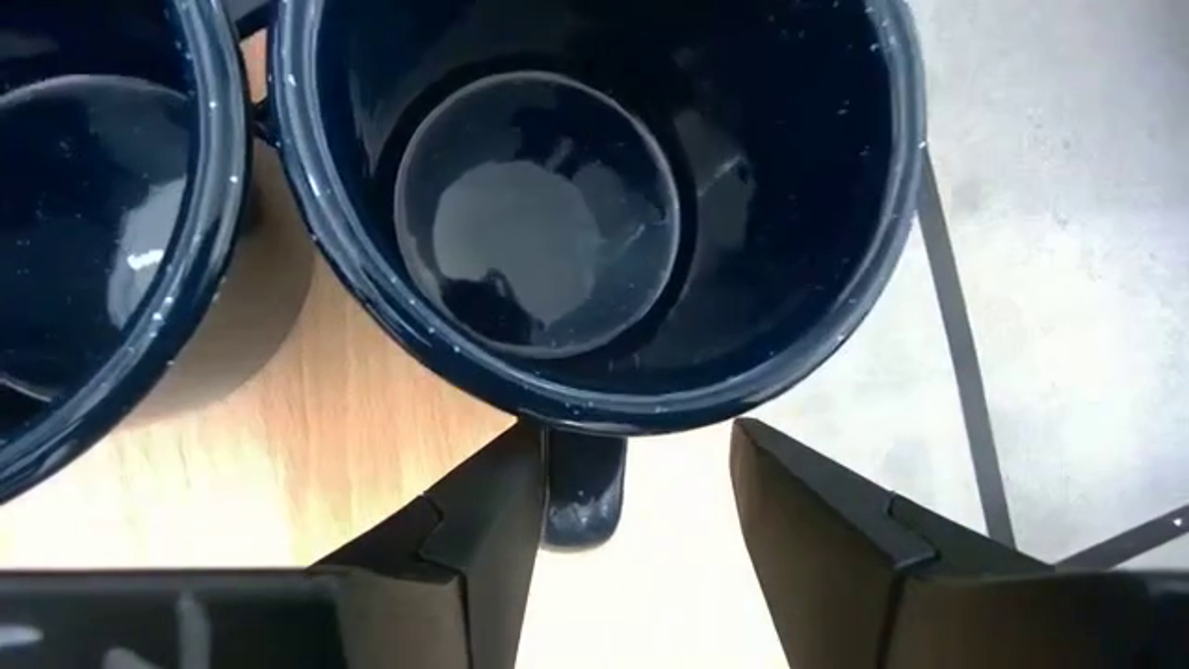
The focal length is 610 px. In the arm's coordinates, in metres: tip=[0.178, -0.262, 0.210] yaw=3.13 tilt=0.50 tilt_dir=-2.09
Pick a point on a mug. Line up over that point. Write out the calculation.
Mug: pixel (604, 177)
Spot straight below the gripper: (565, 419)
Gap right in the picture ≈ -0.002 m
Gap up in the picture ≈ 0.056 m
Picture right, in the arm's axes = (cos(yaw), sin(yaw)) = (cos(3.13), sin(3.13)) = (-1.000, 0.012)
Picture up, in the arm's axes = (-sin(yaw), cos(yaw)) = (-0.012, -1.000)
Move = gap right × picture right + gap up × picture up = -0.002 × (-1.000, 0.012) + 0.056 × (-0.012, -1.000) = (0.001, -0.056) m
Goal = tip + move = (0.178, -0.262) + (0.001, -0.056) = (0.179, -0.318) m
Distance to move = √(0.001² + (-0.056)²) = 0.056 m
Lined up to begin with (within 0.02 m)? 0.056 ≥ 0.02, so no
